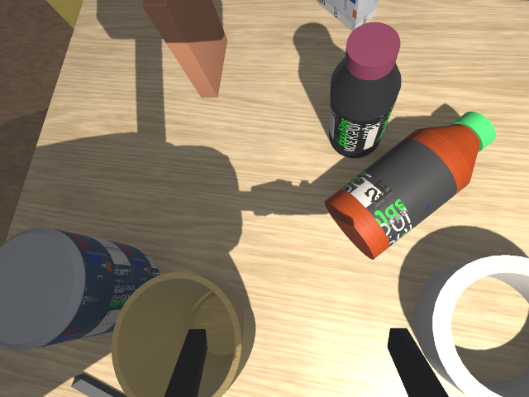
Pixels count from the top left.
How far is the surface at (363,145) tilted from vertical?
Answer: 0 deg
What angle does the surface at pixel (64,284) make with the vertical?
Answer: 90 deg
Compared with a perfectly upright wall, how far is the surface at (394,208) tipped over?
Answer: 69 deg
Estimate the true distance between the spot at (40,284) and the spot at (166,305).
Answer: 81 mm
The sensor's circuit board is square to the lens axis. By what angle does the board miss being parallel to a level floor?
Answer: 17 deg
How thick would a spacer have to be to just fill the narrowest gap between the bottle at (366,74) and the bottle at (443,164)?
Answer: 14 mm
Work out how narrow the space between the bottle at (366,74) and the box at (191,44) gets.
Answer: 117 mm
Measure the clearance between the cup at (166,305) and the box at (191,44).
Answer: 177 mm
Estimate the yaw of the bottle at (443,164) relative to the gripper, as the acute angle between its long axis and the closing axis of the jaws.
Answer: 36 deg
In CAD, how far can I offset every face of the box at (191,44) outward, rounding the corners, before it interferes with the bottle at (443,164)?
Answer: 156 mm
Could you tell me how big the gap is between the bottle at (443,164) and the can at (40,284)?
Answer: 157 mm
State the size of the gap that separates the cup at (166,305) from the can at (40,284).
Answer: 23 mm
